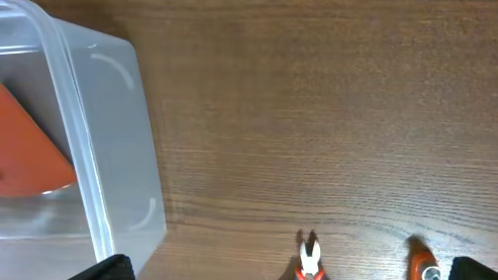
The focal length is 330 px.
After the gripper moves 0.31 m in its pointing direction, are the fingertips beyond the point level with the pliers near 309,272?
Yes
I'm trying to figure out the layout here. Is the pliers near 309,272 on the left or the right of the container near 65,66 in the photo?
Right
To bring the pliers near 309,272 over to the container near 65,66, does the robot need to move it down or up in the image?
Up
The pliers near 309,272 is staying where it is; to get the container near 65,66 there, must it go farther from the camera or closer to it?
Farther
